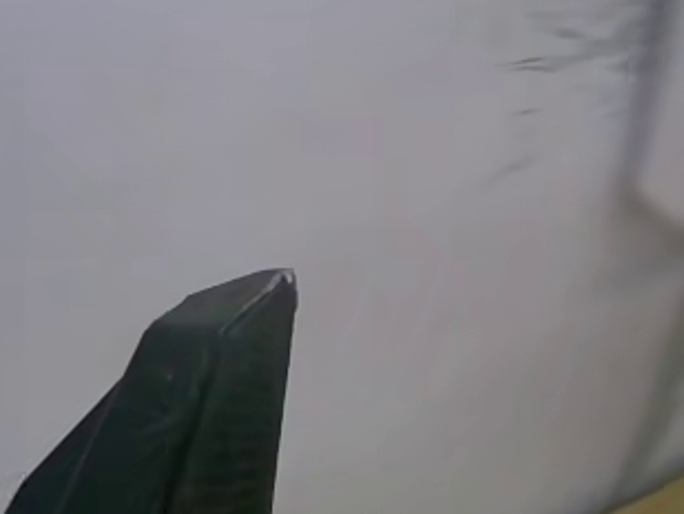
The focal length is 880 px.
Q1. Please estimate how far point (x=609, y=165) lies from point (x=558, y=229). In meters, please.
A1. approx 0.023 meters

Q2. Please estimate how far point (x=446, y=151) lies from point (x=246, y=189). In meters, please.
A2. approx 0.049 meters

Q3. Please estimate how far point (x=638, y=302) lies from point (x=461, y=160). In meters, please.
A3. approx 0.099 meters

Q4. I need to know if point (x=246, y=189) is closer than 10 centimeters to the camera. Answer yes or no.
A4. no

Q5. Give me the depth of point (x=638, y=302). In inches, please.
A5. Maybe 10.8 inches.

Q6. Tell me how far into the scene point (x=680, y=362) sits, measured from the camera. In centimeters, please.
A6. Its depth is about 31.5 centimeters.

